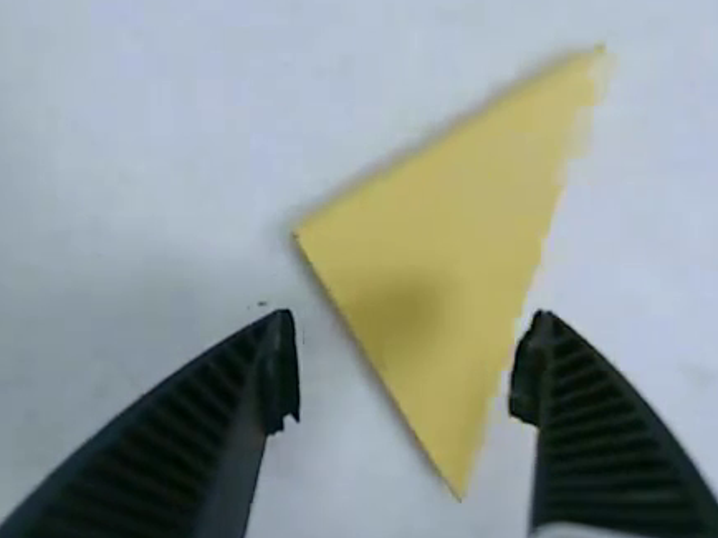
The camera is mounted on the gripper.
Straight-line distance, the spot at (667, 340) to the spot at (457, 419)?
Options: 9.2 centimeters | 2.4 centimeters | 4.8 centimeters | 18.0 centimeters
4.8 centimeters
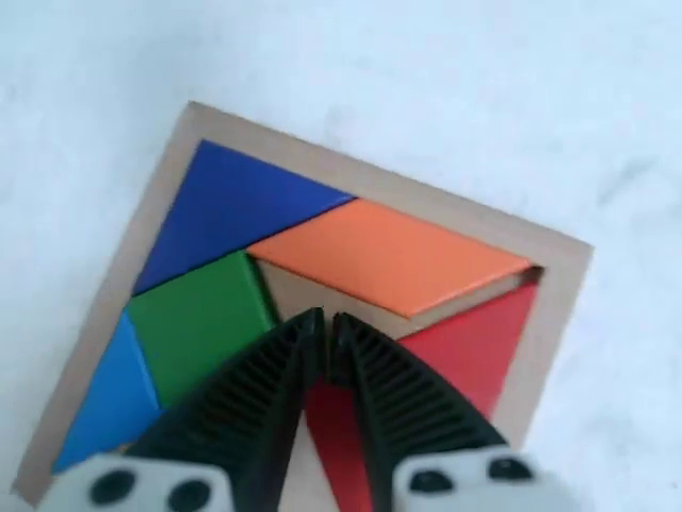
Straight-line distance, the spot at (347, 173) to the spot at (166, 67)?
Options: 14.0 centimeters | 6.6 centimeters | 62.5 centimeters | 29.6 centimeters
6.6 centimeters
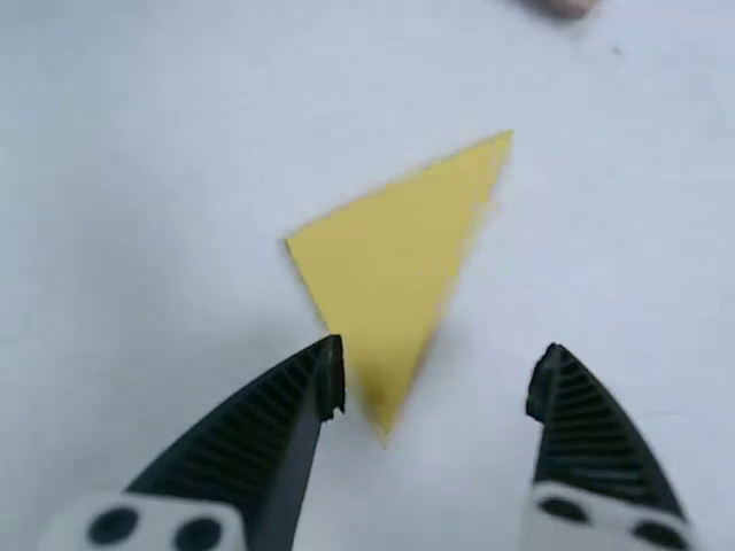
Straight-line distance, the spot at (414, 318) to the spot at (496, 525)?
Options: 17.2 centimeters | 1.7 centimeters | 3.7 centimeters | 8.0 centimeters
8.0 centimeters
